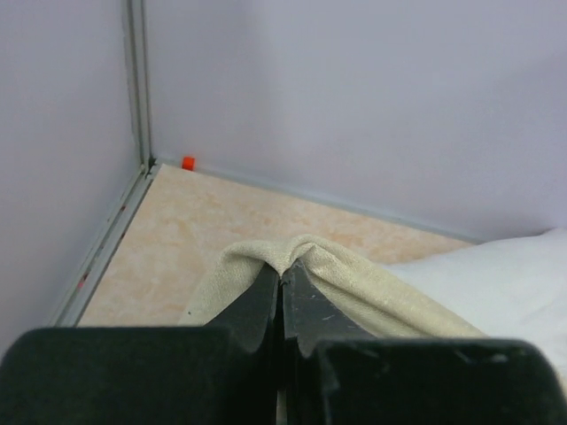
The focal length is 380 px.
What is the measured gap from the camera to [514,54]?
607 mm

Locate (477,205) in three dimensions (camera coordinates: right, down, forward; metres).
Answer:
(0.442, -0.015, 0.866)

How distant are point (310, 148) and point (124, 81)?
379mm

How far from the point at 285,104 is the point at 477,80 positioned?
1.109 ft

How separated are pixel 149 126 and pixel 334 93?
0.400m

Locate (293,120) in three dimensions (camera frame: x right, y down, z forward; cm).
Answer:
(2.0, -18.2, 76.3)

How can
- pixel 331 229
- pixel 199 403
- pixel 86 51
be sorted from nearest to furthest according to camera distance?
pixel 199 403 < pixel 86 51 < pixel 331 229

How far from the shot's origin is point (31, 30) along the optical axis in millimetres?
415

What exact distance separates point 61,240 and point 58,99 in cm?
23.0

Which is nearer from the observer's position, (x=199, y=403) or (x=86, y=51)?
(x=199, y=403)

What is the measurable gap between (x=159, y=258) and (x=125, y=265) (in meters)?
0.059

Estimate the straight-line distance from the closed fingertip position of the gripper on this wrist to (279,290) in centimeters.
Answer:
4.4

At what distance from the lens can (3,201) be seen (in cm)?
44.6

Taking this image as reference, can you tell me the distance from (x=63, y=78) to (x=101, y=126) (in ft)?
0.482

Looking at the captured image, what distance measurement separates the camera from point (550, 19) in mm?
563

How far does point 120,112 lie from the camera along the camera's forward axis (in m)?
0.704

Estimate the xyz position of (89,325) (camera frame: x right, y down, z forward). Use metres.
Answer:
(-0.310, 0.181, 0.608)

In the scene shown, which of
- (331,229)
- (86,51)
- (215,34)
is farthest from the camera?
(331,229)

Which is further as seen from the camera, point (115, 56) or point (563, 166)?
point (563, 166)

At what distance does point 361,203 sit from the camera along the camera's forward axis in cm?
90.9

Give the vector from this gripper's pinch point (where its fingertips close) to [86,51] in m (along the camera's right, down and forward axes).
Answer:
(-0.279, -0.247, 0.387)

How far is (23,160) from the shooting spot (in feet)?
1.509

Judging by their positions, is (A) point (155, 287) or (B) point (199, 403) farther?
(A) point (155, 287)

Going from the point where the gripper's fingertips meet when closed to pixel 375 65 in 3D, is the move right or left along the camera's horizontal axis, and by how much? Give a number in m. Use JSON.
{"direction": "right", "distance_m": 0.157}

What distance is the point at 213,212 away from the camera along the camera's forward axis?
2.644ft

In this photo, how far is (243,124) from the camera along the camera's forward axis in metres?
0.788

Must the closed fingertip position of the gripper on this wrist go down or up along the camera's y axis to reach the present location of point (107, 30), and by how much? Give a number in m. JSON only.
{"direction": "up", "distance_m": 0.296}
